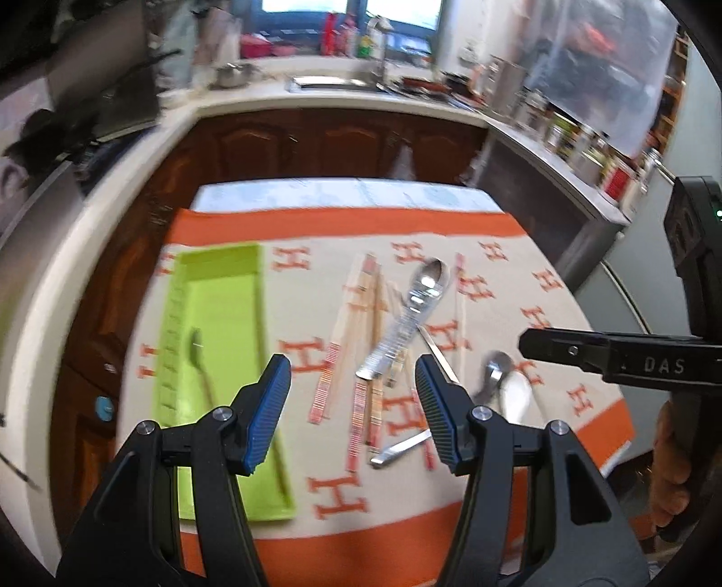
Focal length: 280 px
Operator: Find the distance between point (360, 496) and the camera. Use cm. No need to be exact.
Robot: 20
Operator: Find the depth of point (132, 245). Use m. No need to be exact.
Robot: 0.40
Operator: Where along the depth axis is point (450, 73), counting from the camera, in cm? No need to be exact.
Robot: 109
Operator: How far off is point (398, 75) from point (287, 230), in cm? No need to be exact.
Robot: 129
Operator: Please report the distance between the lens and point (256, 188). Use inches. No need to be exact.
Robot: 20
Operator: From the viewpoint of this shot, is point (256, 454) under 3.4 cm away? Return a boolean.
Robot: False
